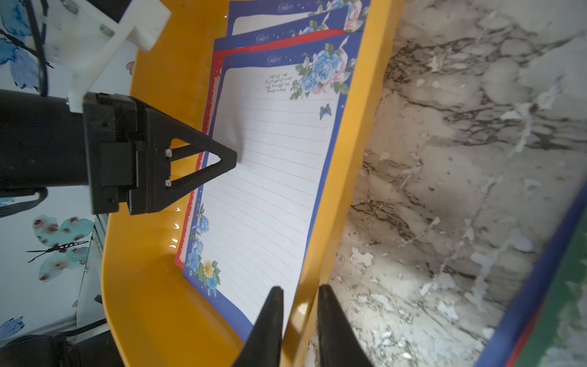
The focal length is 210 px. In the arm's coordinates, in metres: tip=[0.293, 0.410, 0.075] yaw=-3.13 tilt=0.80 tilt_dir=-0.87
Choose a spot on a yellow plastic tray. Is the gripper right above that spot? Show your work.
Yellow plastic tray: pixel (168, 328)
Spot straight below the gripper: (296, 299)
Error right in the image ≈ -0.174 m
Error up in the image ≈ -0.073 m
Image right, in the arm's axes = (cos(yaw), sin(yaw)) = (cos(-3.13), sin(-3.13)) = (-1.000, -0.012)
Image up, in the arm's axes = (-sin(yaw), cos(yaw)) = (0.012, -1.000)
Move = error right · image right + error up · image up = -0.174 · (-1.000, -0.012) + (-0.073) · (0.012, -1.000) = (0.173, 0.075) m
Goal = tip + move = (0.293, 0.410) + (0.173, 0.075) = (0.466, 0.485) m
Distance to move = √(0.173² + 0.075²) = 0.189 m
Lined up (within 0.02 m)? 0.189 ≥ 0.02, so no
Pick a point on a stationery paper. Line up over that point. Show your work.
Stationery paper: pixel (284, 88)
Spot straight below the gripper: (296, 299)
Error right in the image ≈ -0.043 m
Error up in the image ≈ 0.133 m
Image right, in the arm's axes = (cos(yaw), sin(yaw)) = (cos(-3.13), sin(-3.13)) = (-1.000, -0.012)
Image up, in the arm's axes = (-sin(yaw), cos(yaw)) = (0.012, -1.000)
Move = error right · image right + error up · image up = -0.043 · (-1.000, -0.012) + 0.133 · (0.012, -1.000) = (0.045, -0.132) m
Goal = tip + move = (0.293, 0.410) + (0.045, -0.132) = (0.338, 0.278) m
Distance to move = √(0.045² + (-0.132)²) = 0.139 m
Lined up to begin with (within 0.02 m)? 0.139 ≥ 0.02, so no
